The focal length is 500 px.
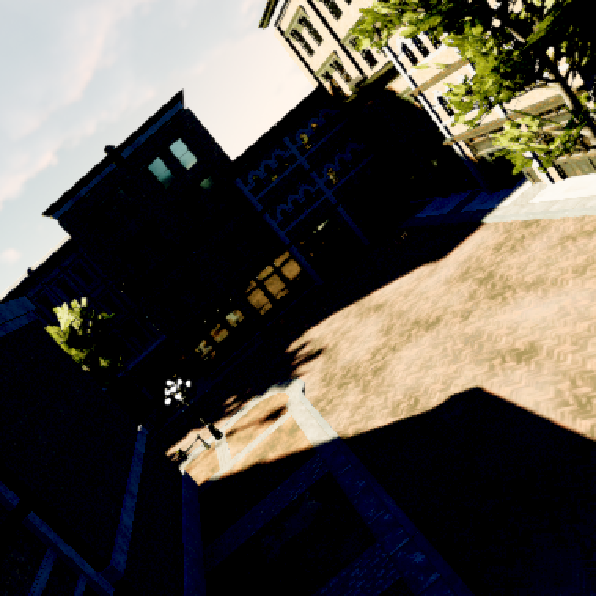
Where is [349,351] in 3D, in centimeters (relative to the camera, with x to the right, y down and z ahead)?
(207, 235, 2206)

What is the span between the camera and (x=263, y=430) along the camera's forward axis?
2077cm

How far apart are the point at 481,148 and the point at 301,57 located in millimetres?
14148

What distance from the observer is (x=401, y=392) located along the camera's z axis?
16670 millimetres

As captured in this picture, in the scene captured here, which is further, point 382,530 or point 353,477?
point 353,477

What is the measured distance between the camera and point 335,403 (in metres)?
18.9

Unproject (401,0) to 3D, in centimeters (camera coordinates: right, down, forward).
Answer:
(256, -770, 1412)

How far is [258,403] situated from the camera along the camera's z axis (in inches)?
943

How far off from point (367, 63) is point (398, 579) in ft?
83.0

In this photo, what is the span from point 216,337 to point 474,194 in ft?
57.4

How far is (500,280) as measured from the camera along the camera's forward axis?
61.3 feet

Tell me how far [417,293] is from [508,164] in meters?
7.85

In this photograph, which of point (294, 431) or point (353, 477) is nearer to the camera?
point (353, 477)

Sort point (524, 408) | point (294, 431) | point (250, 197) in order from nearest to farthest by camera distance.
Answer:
point (524, 408), point (294, 431), point (250, 197)

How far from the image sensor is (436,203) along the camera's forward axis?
31.4 meters

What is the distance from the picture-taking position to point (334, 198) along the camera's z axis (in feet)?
111

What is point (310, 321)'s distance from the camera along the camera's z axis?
29.2 metres

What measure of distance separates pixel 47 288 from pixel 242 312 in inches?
567

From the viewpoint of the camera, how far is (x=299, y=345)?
88.9ft

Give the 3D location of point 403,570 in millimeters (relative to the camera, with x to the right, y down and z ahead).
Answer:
(2109, 5648, 10559)

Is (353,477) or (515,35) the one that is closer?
(353,477)

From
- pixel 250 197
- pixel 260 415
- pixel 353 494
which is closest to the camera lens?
pixel 353 494

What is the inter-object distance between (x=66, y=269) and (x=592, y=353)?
32.2 metres
